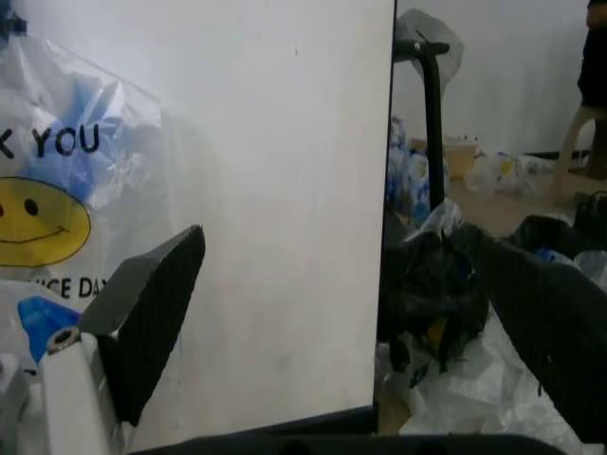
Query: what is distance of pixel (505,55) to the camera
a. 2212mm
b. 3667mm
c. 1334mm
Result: a. 2212mm
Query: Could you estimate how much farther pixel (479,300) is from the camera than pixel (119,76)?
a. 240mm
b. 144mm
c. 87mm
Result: b. 144mm
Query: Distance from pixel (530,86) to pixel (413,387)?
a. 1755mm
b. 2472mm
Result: b. 2472mm
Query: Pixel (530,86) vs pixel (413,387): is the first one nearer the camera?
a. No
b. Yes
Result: a. No
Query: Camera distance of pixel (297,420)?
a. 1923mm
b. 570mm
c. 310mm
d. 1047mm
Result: b. 570mm
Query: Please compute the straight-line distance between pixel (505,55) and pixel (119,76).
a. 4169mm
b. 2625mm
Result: b. 2625mm
